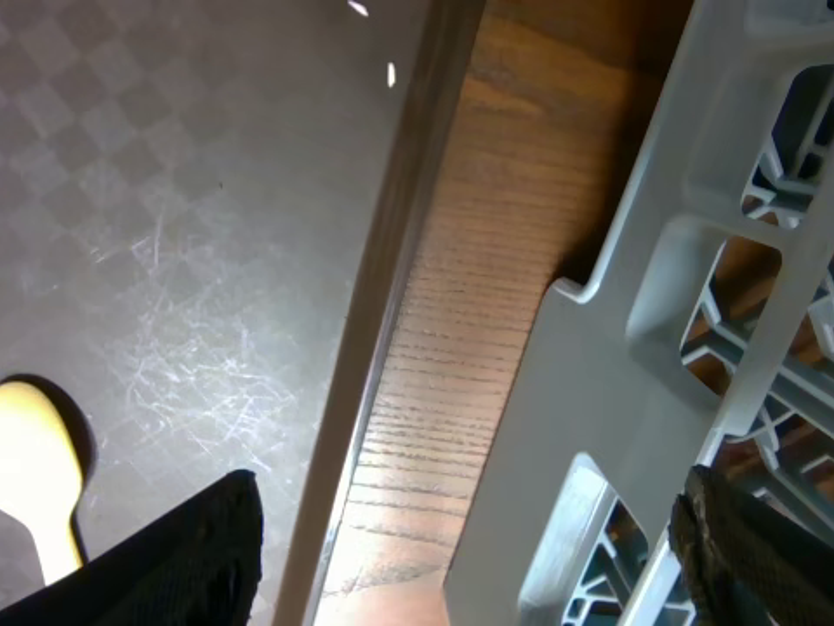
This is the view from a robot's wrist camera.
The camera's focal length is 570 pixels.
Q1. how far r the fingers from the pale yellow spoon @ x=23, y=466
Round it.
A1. approximately 18 cm

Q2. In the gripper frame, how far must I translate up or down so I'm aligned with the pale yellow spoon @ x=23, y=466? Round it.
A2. down 6 cm

